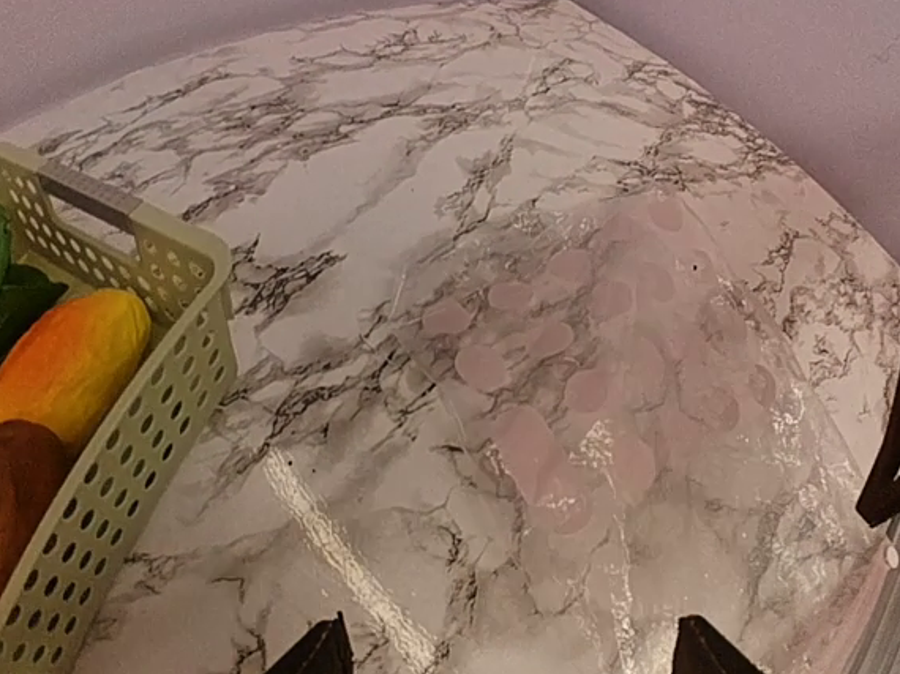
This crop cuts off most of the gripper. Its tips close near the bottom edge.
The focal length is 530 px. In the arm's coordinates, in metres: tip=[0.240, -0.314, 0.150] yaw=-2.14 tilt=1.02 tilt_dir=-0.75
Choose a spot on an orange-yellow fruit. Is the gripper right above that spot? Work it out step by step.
Orange-yellow fruit: pixel (62, 366)
Going straight down, the gripper lands at: (426, 660)
Error right in the image ≈ -0.173 m
Error up in the image ≈ 0.092 m
Image right, in the arm's axes = (cos(yaw), sin(yaw)) = (cos(-2.14), sin(-2.14)) = (-0.539, -0.842)
Image up, in the arm's axes = (-sin(yaw), cos(yaw)) = (0.842, -0.539)
Move = error right × image right + error up × image up = -0.173 × (-0.539, -0.842) + 0.092 × (0.842, -0.539) = (0.171, 0.096) m
Target = tip + move = (0.240, -0.314) + (0.171, 0.096) = (0.411, -0.218) m
Distance to move = √(0.171² + 0.096²) = 0.196 m
Lined up (within 0.02 m)? 0.196 ≥ 0.02, so no
